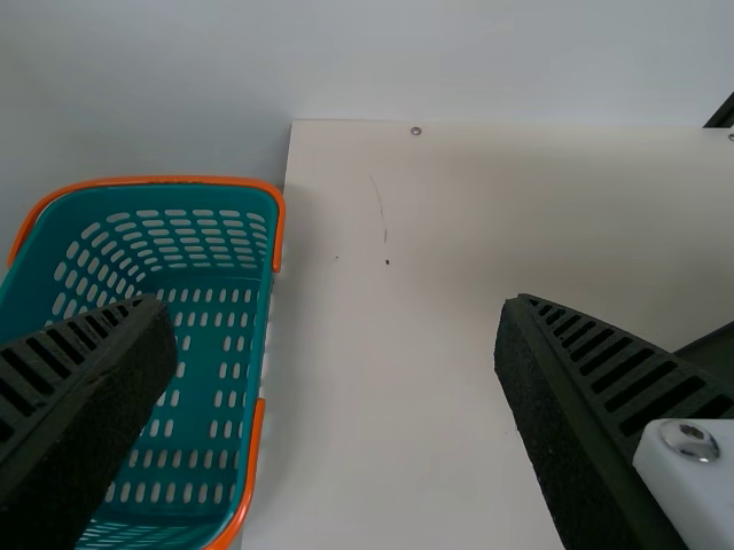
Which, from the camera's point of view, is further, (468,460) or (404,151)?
(404,151)

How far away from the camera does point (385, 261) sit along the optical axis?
1.700 feet

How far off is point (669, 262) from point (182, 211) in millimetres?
589

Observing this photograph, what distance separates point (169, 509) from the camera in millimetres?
500

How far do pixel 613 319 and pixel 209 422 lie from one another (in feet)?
1.633

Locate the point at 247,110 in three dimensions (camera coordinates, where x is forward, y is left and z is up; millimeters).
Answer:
(616, 165, 218)

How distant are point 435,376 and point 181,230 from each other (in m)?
0.375

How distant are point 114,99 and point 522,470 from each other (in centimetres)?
66.7

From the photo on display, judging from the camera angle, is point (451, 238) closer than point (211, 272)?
Yes

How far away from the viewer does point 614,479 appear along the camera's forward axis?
0.216 ft

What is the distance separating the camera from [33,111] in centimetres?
58.0

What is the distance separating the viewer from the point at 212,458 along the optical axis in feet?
1.765

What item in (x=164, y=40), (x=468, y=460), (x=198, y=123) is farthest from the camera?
(x=198, y=123)

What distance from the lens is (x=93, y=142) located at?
2.191 ft

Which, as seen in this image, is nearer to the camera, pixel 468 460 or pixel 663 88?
pixel 468 460

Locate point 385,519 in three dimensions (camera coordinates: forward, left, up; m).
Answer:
(0.394, -0.017, -0.223)

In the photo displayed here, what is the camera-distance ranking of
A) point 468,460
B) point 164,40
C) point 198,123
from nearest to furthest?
1. point 468,460
2. point 164,40
3. point 198,123

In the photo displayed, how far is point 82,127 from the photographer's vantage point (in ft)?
2.102

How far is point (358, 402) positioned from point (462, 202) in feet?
0.907

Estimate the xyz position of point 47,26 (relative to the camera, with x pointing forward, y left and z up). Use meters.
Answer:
(0.513, 0.369, 0.279)

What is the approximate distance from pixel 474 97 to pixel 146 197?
0.435 metres

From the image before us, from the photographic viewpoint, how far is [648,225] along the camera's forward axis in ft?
1.782

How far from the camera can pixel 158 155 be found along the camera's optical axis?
0.696 meters
